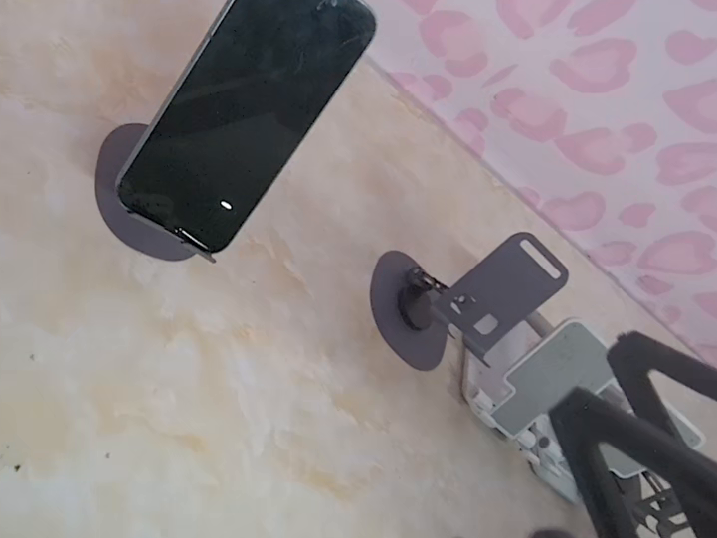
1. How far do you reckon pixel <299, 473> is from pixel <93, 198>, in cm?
19.6 centimetres
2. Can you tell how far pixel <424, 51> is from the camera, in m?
0.641 metres
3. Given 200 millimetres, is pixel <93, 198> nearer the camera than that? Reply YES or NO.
NO
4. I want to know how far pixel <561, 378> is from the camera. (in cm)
54.3 centimetres
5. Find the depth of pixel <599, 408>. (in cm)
23.7 centimetres
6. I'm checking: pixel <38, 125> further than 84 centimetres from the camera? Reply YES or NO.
NO
